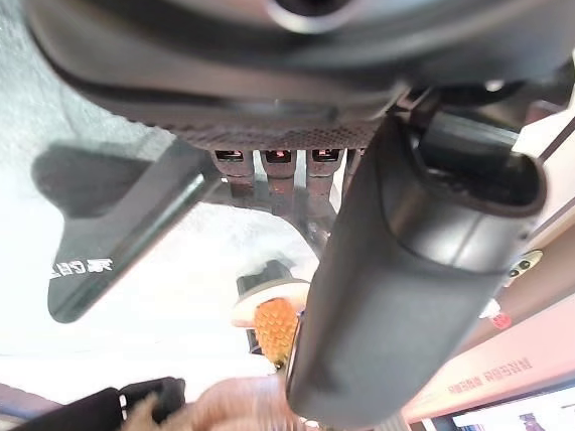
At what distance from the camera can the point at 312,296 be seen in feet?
0.28

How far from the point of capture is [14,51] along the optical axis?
0.20 meters

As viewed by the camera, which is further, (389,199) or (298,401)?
(298,401)

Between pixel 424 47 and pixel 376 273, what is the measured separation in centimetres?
4.2

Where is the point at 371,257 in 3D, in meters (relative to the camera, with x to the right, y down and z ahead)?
(0.018, 0.009, 0.064)

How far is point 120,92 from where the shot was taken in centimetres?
6.4

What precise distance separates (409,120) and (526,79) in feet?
0.06

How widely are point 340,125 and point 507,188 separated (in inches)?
1.43

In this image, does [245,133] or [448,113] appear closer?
[448,113]

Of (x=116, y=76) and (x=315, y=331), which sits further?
(x=315, y=331)

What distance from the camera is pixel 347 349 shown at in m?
0.08

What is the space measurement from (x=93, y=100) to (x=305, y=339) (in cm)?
8.0

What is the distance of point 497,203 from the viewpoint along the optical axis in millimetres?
53

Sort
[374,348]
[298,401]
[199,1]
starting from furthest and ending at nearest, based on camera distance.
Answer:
[298,401], [374,348], [199,1]

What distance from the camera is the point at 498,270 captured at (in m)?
0.06

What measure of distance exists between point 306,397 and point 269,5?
4.10 inches

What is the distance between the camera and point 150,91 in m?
0.06

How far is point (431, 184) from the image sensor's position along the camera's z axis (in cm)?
5.4

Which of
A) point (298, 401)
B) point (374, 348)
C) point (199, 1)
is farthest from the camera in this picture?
point (298, 401)

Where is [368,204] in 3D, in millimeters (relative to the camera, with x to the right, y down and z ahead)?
(17, -2, 65)

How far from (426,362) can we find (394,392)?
0.63 inches

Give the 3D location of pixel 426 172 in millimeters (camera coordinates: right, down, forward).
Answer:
(26, -8, 56)

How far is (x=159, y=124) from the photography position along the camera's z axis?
0.241 ft
